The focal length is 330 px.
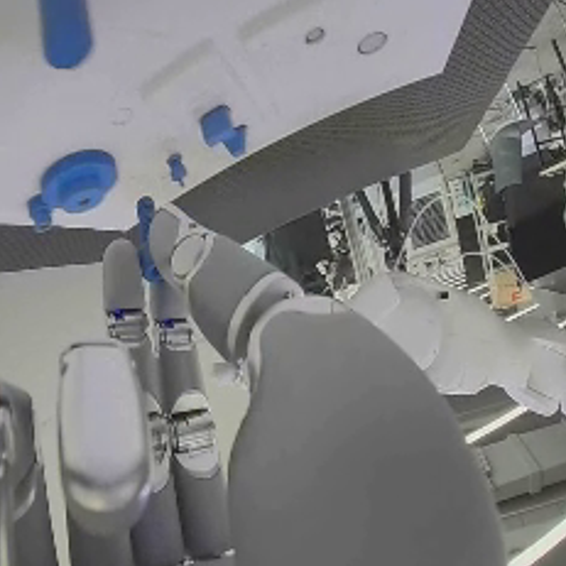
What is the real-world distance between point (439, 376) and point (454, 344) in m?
0.033

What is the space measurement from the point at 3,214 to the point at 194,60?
0.619 ft

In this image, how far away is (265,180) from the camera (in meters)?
0.446

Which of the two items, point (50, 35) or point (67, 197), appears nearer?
point (50, 35)

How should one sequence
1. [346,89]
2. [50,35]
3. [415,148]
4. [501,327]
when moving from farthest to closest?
[415,148], [501,327], [346,89], [50,35]

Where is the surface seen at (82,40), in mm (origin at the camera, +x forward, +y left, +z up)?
(80, 57, 62)

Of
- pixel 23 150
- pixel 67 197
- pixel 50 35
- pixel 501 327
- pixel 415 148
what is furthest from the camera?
pixel 415 148

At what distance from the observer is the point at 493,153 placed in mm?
1678

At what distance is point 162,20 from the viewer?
145 mm

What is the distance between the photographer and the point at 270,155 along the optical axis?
0.378m

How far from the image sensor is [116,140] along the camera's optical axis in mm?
220

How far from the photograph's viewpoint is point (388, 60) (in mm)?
248

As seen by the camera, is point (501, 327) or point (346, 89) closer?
point (346, 89)

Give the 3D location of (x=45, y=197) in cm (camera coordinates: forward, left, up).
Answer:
(20.8, 17.5, 6.0)

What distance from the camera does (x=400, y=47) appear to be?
0.236 meters

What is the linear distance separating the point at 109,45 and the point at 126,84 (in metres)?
0.034

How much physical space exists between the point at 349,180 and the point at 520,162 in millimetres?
1721

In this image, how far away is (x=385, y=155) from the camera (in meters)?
0.508

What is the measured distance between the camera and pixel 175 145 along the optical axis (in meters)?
0.266

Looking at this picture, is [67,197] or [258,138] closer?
[67,197]

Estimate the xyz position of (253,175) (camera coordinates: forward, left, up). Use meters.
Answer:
(0.415, 0.035, 0.110)

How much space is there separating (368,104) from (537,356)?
0.351 metres

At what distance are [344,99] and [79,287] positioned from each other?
17.51 inches
